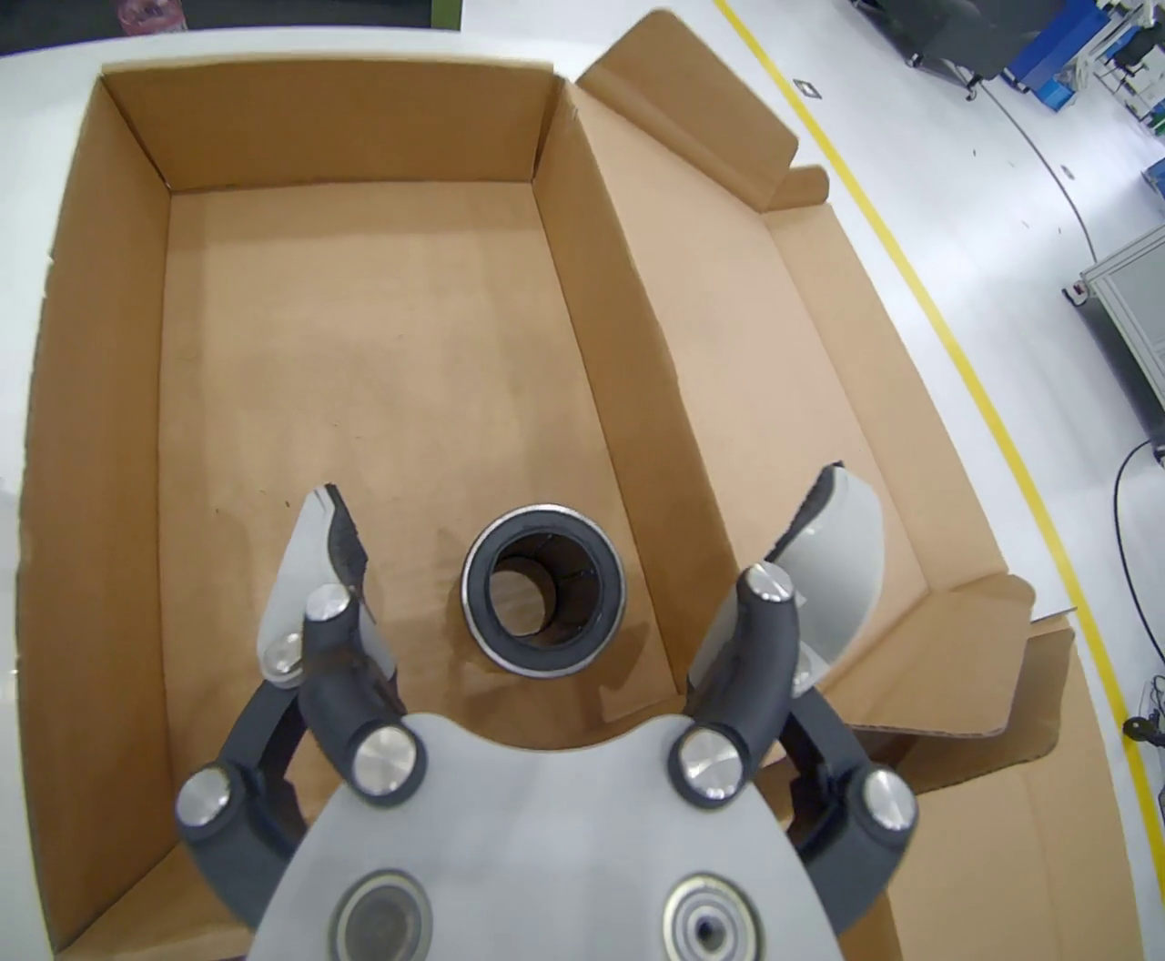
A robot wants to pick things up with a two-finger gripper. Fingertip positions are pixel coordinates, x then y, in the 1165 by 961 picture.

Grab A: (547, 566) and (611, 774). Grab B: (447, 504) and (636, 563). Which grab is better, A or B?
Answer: B

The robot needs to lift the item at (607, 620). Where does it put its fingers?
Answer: [[512, 493], [552, 699]]

